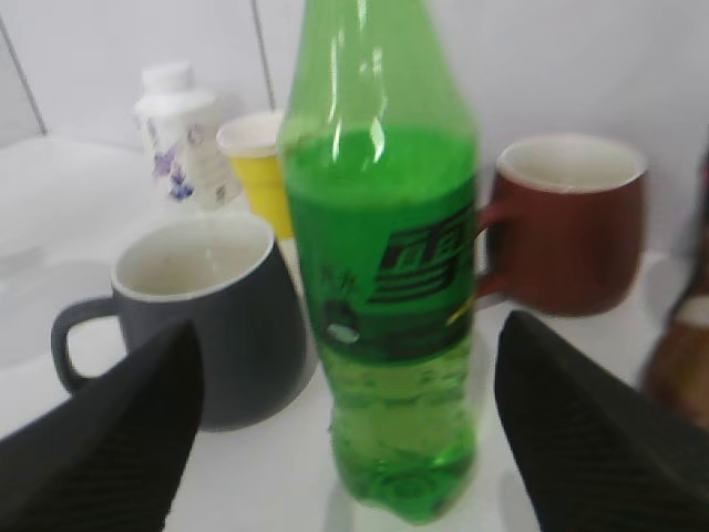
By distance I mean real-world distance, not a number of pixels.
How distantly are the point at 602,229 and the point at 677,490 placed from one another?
10.49 inches

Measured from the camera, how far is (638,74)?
345 mm

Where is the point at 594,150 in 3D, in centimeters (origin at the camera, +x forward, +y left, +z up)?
(34.5, -14.9, 6.0)

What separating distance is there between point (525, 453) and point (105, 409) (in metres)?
0.076

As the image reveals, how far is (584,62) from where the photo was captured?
1.176 ft

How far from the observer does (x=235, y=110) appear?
54.5 cm

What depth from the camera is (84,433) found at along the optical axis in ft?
0.251

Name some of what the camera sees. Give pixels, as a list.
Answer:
- sprite (382, 267)

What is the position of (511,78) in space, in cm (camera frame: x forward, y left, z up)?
(38.7, -10.9, 11.9)

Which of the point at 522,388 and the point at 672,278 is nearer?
the point at 522,388

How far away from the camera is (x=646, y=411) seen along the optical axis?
0.266ft

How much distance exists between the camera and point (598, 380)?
0.090 meters

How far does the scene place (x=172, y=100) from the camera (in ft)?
1.474

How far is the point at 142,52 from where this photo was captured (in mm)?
572

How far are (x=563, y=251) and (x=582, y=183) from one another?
6.1 cm

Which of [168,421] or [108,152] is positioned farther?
[108,152]

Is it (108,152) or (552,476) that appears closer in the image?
(552,476)

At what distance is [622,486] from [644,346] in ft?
0.941
